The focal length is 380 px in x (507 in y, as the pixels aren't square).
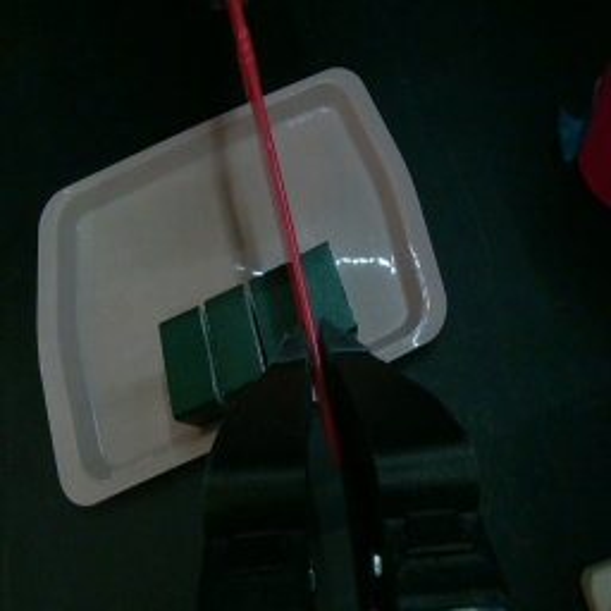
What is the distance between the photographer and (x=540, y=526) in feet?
0.57

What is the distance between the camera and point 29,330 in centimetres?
23.9

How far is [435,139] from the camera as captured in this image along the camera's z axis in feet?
0.78

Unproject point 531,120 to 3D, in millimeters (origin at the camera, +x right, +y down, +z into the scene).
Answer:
(142, -87, 235)

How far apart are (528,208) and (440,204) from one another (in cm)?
5.1

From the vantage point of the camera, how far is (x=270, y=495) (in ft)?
0.23

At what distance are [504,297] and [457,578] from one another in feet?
0.55

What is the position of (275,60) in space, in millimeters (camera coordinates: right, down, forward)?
(-23, -132, 271)

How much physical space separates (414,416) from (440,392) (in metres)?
0.12

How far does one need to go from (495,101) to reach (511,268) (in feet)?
0.30

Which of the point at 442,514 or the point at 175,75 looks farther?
the point at 175,75

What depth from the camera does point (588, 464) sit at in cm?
17.9

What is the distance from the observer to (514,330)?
0.20 meters

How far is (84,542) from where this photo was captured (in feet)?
0.65

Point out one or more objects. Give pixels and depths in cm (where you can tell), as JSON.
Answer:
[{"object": "blade", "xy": [273, 165]}, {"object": "roll", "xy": [239, 340], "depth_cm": 17.9}]

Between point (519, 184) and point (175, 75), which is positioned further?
point (175, 75)

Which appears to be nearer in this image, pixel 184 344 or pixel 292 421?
pixel 292 421

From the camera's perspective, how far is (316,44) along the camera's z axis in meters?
0.27
